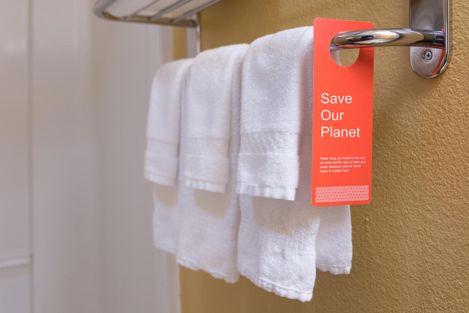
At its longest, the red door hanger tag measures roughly 23 centimeters.
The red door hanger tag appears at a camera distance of 70 centimeters.
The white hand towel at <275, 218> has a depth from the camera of 78 centimeters.
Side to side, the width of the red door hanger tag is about 7 centimeters.
